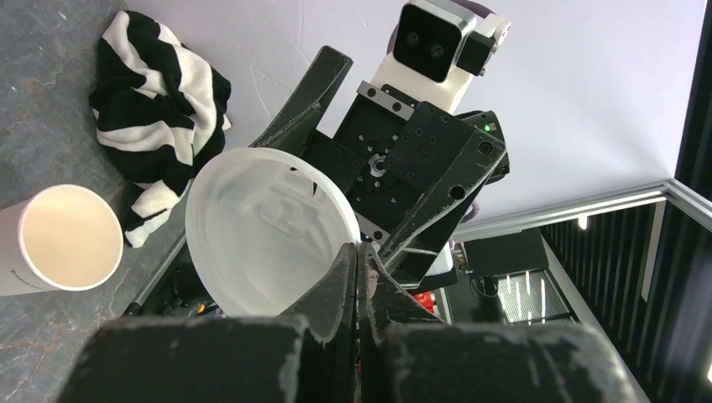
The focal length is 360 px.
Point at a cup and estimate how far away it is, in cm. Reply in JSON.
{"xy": [60, 228], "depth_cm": 31.9}
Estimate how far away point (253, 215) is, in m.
0.167
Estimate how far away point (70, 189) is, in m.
0.302
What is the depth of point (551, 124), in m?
0.719
